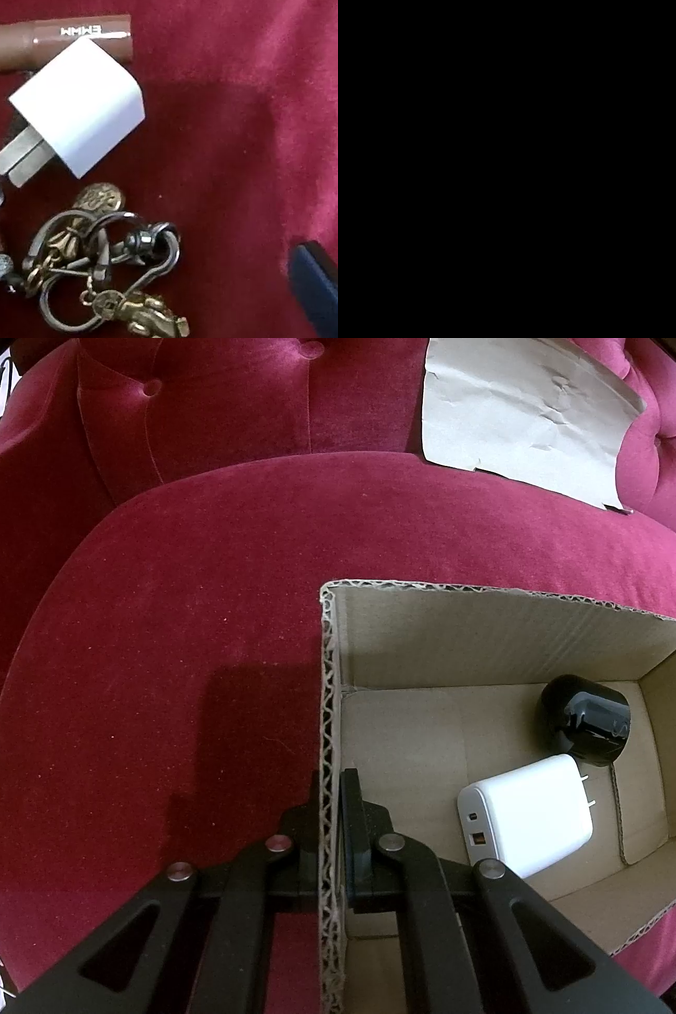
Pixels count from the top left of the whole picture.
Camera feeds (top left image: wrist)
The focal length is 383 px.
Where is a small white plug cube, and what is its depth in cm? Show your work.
Position in the image: (78, 118)
Endpoints: (4, 174), (122, 66)
Span in pixels = sqrt((122 - 4)^2 + (174 - 66)^2) = 160 px
Actual span: about 4.5 cm
Depth = focal length * actual span / span in pixels = 383 * 4.5 / 160 = 10.8 cm
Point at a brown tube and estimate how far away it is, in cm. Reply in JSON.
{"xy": [32, 45], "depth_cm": 12.4}
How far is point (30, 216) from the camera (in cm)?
11.6
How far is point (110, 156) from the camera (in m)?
0.12
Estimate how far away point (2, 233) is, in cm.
11.3
